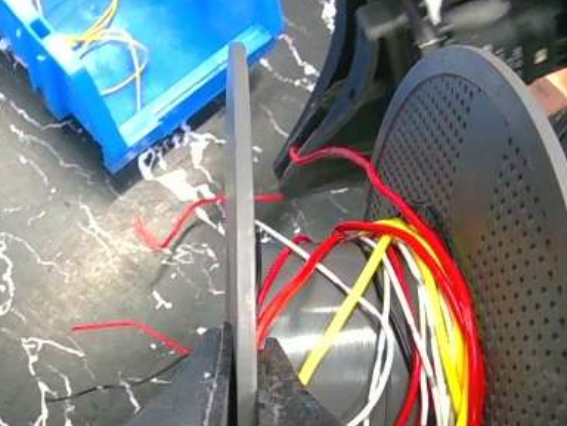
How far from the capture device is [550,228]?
0.13m

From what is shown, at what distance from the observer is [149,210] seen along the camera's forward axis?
45.0 cm

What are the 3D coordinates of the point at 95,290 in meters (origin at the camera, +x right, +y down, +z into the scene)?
(-0.128, 0.053, 0.427)

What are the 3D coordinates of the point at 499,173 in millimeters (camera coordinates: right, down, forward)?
(50, -9, 150)

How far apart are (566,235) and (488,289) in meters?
0.03

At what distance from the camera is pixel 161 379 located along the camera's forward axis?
0.42 m

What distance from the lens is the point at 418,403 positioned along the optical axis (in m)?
0.16

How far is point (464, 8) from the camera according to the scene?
303 millimetres

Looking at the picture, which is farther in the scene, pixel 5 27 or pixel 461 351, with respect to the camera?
pixel 5 27

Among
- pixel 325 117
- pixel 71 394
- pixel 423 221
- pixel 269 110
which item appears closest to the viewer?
pixel 423 221

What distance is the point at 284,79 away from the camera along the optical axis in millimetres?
503

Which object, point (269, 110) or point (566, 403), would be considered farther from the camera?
point (269, 110)

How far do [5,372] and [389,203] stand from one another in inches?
11.99

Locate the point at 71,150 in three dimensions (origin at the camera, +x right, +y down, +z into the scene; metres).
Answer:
(-0.150, -0.044, 0.448)

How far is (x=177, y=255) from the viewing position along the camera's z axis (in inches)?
17.61

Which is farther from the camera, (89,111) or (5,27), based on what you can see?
(5,27)

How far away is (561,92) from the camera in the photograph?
0.52 meters

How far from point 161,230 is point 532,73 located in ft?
0.84

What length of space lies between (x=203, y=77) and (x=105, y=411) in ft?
0.75

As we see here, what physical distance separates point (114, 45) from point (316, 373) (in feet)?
1.22

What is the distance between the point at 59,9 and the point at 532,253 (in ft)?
1.39

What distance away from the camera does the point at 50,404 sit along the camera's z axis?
40.1 centimetres

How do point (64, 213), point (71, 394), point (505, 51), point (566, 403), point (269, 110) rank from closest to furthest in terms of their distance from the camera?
point (566, 403) → point (505, 51) → point (71, 394) → point (64, 213) → point (269, 110)
